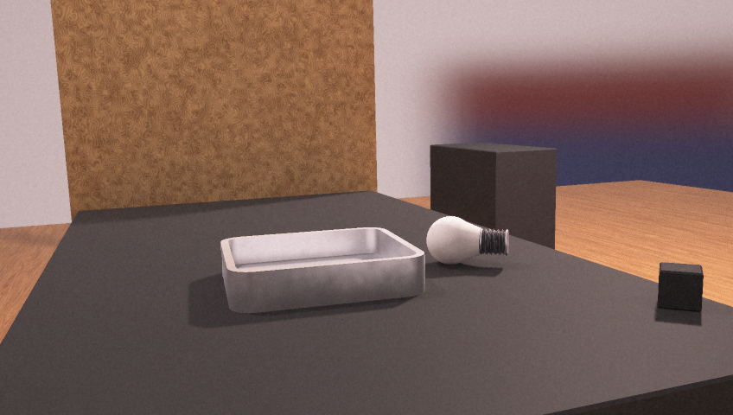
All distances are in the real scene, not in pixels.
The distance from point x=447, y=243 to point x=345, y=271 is 13.7 cm.
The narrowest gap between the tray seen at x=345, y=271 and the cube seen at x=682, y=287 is 18.0 cm.
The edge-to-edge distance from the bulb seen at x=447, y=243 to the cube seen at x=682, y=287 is 14.1 cm.
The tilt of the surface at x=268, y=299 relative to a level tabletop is 90 deg.
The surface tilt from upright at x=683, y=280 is 0 deg.
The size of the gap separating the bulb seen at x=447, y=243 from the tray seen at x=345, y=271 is 3.2 cm.
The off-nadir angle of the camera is 81 deg.
